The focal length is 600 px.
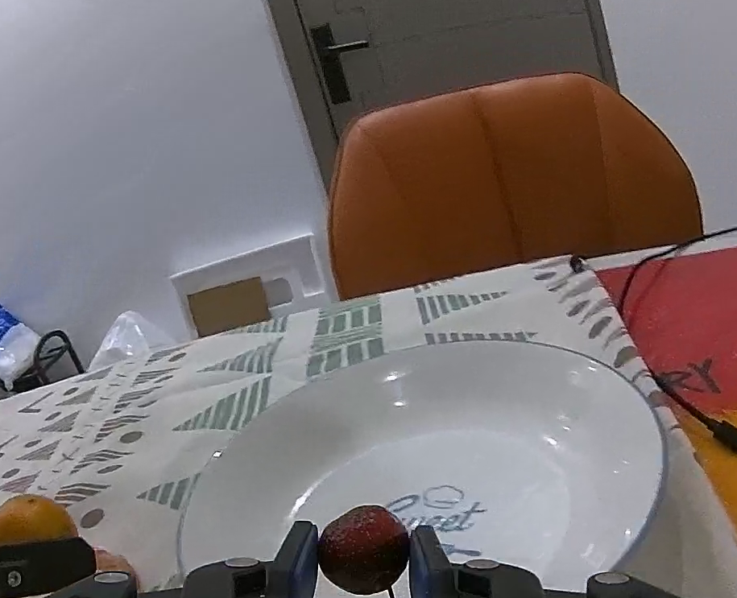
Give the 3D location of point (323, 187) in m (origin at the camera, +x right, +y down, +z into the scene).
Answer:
(-0.129, -0.326, 1.720)

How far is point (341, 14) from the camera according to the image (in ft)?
5.069

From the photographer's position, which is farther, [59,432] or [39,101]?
[39,101]

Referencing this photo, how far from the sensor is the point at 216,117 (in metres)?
1.660

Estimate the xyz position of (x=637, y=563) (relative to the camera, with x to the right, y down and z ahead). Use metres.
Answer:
(0.101, 0.095, 0.191)

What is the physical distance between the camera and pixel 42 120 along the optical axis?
65.55 inches

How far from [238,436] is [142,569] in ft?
0.285

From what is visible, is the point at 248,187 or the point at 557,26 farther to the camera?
the point at 248,187

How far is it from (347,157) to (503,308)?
1.254 feet

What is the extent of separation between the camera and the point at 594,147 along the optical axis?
737 mm

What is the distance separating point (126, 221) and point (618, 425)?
5.884ft

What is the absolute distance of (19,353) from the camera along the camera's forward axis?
175.5 cm

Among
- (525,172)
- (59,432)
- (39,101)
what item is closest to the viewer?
(59,432)

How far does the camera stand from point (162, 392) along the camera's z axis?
18.31 inches

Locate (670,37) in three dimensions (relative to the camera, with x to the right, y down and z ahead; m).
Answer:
(0.672, -0.621, 1.152)

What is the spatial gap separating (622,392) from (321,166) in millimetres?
1535

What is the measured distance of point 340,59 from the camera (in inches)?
62.68

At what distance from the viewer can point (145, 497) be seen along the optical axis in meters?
0.322

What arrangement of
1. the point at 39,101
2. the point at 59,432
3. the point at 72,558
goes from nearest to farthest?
the point at 72,558, the point at 59,432, the point at 39,101

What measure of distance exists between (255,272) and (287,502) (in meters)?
1.544

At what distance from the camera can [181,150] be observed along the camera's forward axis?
169.7cm

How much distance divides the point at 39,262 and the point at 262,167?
0.844 meters

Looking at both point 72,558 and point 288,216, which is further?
point 288,216
